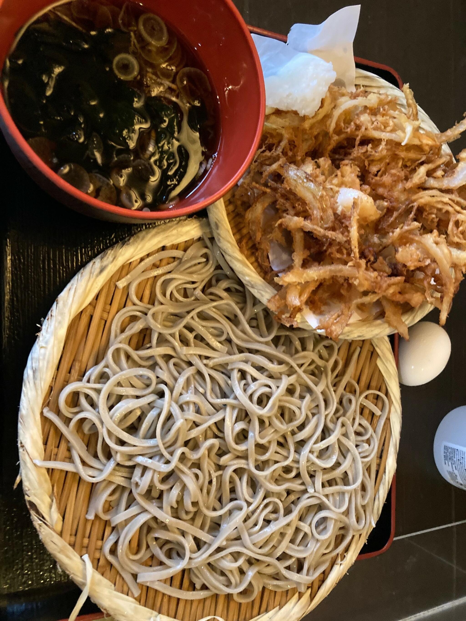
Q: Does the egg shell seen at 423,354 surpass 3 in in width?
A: Nope.
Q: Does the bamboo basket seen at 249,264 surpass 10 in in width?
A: Nope.
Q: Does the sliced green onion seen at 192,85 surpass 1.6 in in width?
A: Nope.
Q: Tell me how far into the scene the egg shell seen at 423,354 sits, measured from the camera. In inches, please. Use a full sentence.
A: In camera coordinates, the egg shell seen at 423,354 has a depth of 19.0 in.
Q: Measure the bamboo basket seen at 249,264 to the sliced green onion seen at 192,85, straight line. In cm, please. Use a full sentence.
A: Taking depth into account, the bamboo basket seen at 249,264 and the sliced green onion seen at 192,85 are 11.1 cm apart.
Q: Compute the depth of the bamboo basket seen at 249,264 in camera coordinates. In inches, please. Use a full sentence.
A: From where the picture was taken, the bamboo basket seen at 249,264 is about 15.6 in away.
